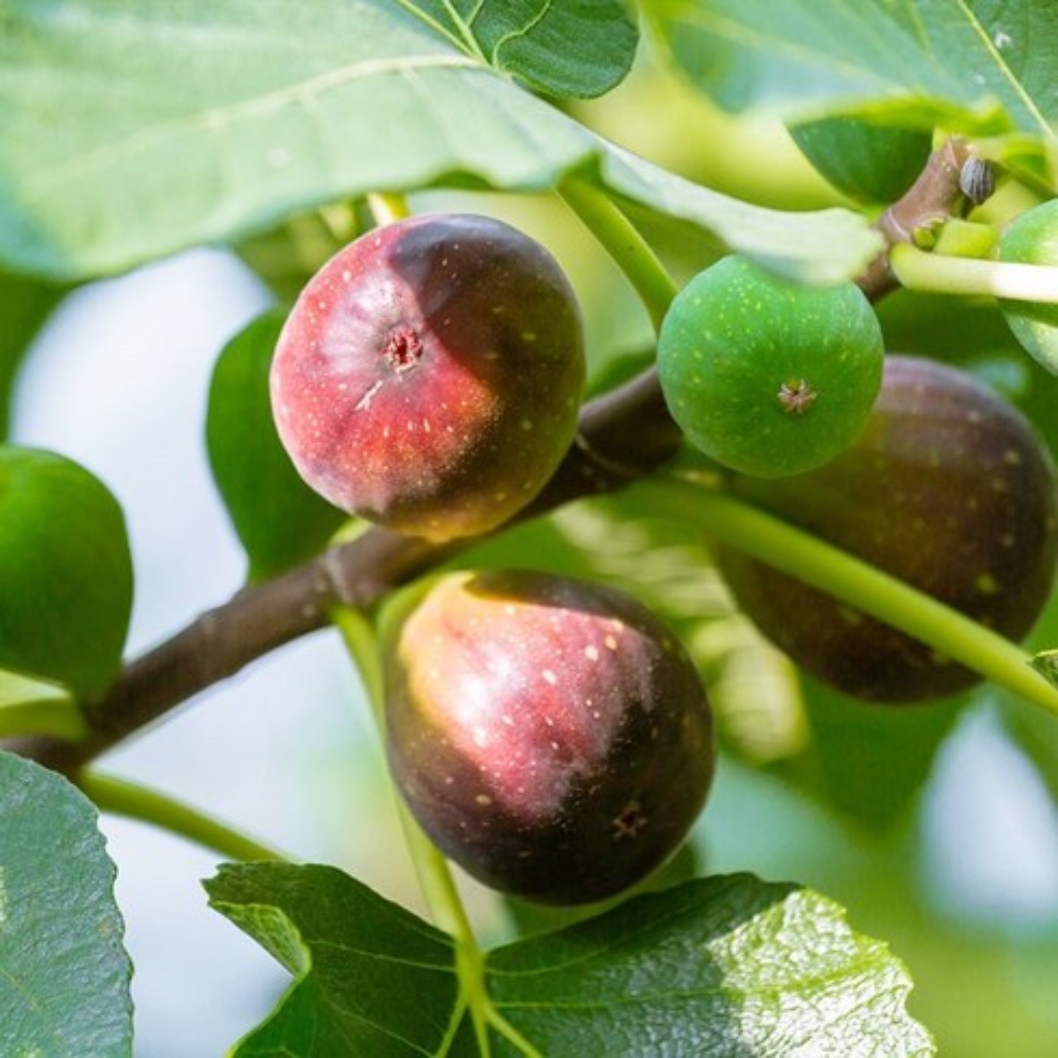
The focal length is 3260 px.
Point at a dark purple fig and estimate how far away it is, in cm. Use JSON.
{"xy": [547, 733], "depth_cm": 44.8}
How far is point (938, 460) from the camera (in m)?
0.497
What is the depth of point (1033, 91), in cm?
42.2
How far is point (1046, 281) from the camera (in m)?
0.400
